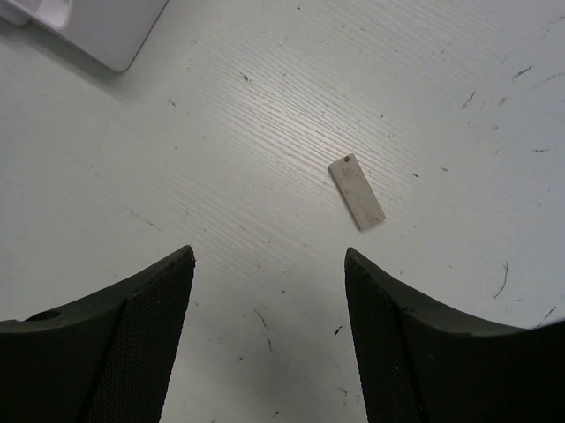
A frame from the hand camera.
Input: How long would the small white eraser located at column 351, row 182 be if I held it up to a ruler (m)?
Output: around 0.054 m
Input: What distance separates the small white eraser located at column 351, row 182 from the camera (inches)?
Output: around 10.0 in
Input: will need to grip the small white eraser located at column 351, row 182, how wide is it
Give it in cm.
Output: around 2.0 cm
